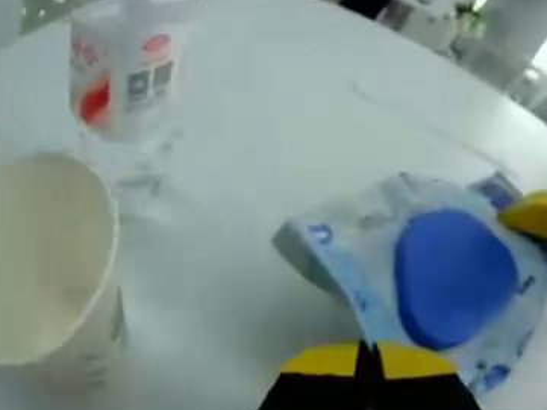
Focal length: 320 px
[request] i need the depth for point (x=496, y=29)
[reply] 4068 mm
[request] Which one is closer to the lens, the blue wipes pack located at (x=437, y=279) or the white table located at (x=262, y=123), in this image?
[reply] the blue wipes pack
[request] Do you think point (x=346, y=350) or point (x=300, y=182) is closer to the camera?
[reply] point (x=346, y=350)
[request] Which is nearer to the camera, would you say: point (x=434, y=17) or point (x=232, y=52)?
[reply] point (x=232, y=52)
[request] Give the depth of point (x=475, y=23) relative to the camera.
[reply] 2300 mm
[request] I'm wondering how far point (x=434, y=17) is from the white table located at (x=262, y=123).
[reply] 2852 mm
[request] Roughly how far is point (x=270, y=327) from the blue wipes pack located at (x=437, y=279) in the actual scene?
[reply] 90 mm
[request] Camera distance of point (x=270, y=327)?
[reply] 158 mm
